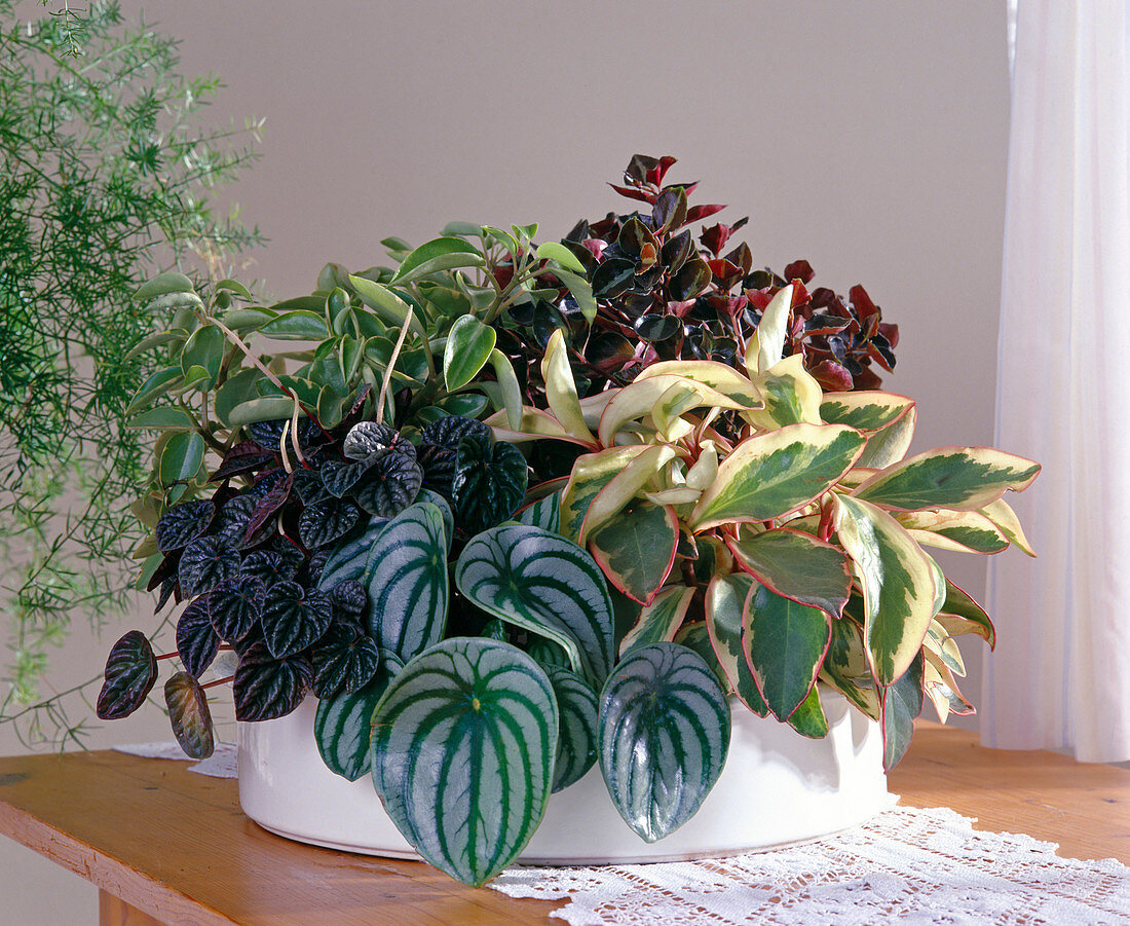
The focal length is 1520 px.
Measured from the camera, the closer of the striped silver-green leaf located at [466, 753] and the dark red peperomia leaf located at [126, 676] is the striped silver-green leaf.
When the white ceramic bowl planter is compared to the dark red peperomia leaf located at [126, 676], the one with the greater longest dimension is the white ceramic bowl planter.
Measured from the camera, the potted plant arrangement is 73.8 cm away.
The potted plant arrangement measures 42.7 cm across.
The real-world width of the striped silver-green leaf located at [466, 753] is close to 7.7 cm.
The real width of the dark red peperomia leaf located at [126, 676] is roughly 2.4 cm.
